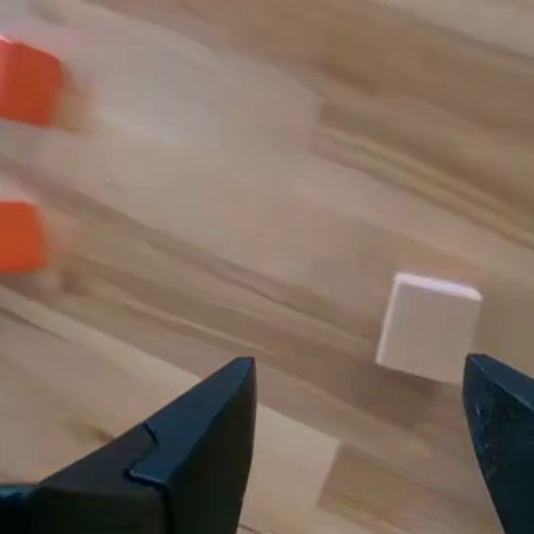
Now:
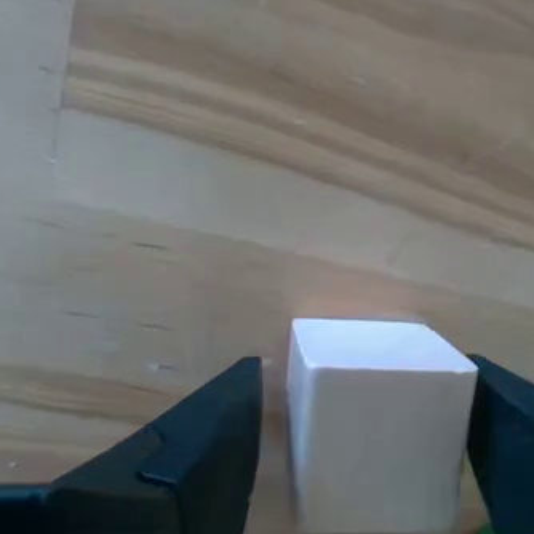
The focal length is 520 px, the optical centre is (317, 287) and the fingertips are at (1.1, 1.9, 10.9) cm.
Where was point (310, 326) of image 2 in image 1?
[407, 278]
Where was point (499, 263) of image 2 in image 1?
[531, 262]
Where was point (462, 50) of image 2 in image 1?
[520, 138]
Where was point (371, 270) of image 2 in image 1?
[452, 255]
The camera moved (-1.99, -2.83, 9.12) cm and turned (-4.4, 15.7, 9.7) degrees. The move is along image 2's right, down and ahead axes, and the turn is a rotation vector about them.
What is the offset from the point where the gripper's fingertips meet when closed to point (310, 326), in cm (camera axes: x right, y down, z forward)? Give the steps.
Match in image 1: (407, 278)
Lens distortion: small
Without the rotation = (407, 278) rotated by (4.4, -15.7, -9.7) degrees = (258, 235)
Disparity in y = 235 - 326 = -91 px
Pixels from centre = 235 - 287 = -52 px
Depth = (focal length × move down - pixels from centre × move ahead) / disparity = (520 × (-2.83) - (-52) × 9.12) / (-91) = (-1471.6 - (-474.24)) / (-91) = -997.36 / (-91) = 11.0 cm
Right of the camera = (x - centre x) × depth / focal length = (310 - 317) × 11.0 / 520 = -0.1 cm
Down from the camera = (y - centre y) × depth / focal length = (326 - 287) × 11.0 / 520 = 0.8 cm
From the fingertips = (right, down, depth) - fingertips = (-0.1, 0.8, 11.0) - (1.1, 1.9, 10.9) = (-1.2, -1.1, 0.1) cm
Would the fingertips close on that exact spot? yes
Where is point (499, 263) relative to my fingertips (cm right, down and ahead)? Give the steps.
Match in image 1: (531, 262)
Lens distortion: small
Without the rotation = (531, 262) rotated by (4.4, -15.7, -9.7) degrees = (370, 203)
Disparity in x = 370 - 499 = -129 px
Pixels from centre = 370 - 317 = 53 px
Depth = (focal length × move right - pixels from centre × move ahead) / disparity = (520 × (-1.99) - 53 × 9.12) / (-129) = (-1034.8 - 483.36) / (-129) = -1518.16 / (-129) = 11.8 cm
Right of the camera = (x - centre x) × depth / focal length = (499 - 317) × 11.8 / 520 = 4.1 cm
Down from the camera = (y - centre y) × depth / focal length = (263 - 287) × 11.8 / 520 = -0.5 cm
From the fingertips = (right, down, depth) - fingertips = (4.1, -0.5, 11.8) - (1.1, 1.9, 10.9) = (3.0, -2.4, 0.9) cm
Would the fingertips close on that exact spot? no
